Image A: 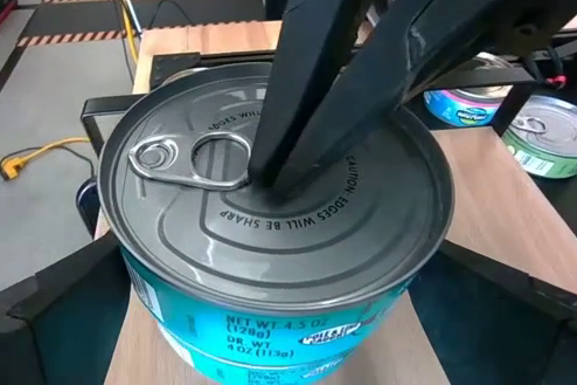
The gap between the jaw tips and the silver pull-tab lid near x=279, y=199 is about 3 centimetres.
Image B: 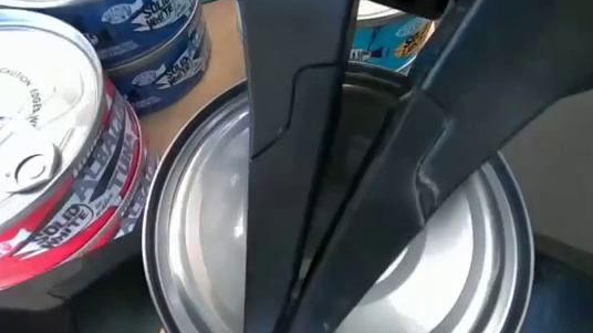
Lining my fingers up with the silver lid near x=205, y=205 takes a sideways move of 3 centimetres left.
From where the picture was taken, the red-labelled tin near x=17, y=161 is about 10 centimetres away.
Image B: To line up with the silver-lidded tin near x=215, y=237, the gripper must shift left.
